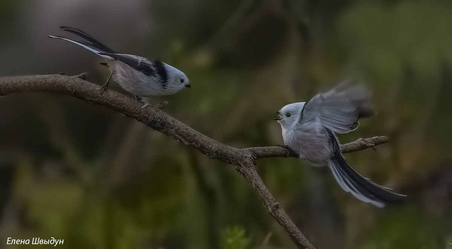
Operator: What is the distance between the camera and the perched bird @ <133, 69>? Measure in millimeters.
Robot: about 574mm
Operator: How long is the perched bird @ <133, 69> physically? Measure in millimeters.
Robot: about 128mm
